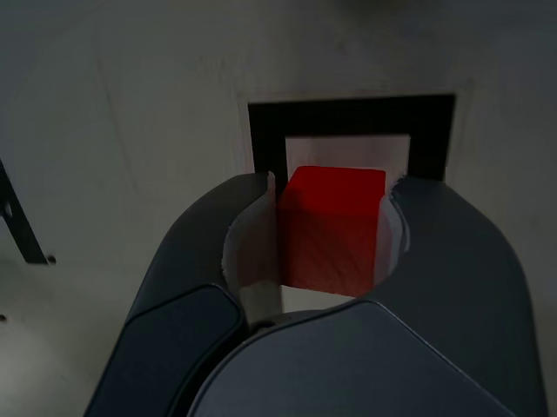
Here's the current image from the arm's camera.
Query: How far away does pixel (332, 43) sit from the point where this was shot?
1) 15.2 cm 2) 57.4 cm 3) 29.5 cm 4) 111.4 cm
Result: 1) 15.2 cm
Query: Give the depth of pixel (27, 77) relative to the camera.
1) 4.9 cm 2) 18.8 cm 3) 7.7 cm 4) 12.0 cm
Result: 2) 18.8 cm
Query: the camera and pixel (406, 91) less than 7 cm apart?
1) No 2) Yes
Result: 1) No
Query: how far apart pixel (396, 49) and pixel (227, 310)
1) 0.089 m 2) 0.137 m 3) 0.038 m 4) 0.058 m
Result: 2) 0.137 m
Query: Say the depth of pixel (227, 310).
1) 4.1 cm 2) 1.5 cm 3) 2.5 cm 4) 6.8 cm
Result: 4) 6.8 cm
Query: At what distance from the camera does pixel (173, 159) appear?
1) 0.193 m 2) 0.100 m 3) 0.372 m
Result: 1) 0.193 m
